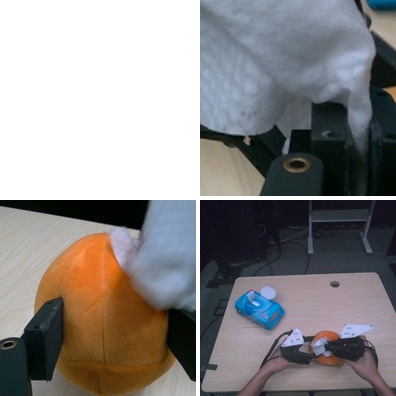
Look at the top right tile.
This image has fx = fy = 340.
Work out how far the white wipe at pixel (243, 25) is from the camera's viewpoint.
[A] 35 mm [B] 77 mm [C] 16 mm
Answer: B
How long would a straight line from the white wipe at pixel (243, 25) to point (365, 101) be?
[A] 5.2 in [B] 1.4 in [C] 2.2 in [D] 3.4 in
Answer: B
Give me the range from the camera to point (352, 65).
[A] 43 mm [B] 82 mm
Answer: B
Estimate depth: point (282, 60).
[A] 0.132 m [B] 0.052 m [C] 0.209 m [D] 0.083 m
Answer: D
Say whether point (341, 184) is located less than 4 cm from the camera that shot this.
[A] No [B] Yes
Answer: A
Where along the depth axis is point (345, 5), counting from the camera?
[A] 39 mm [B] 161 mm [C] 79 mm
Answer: C
